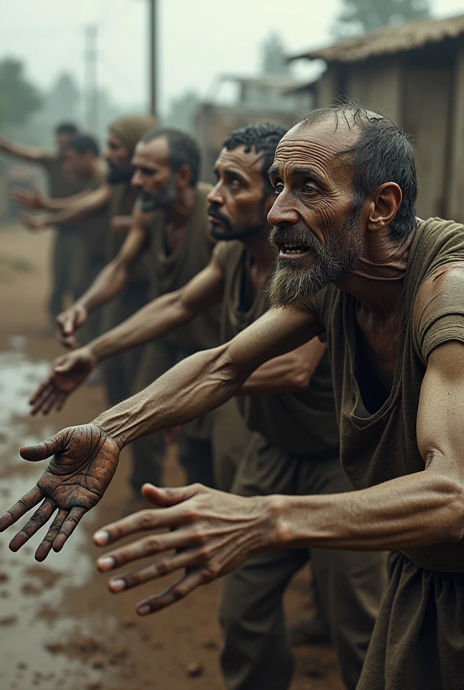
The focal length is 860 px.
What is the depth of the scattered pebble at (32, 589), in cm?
413.3
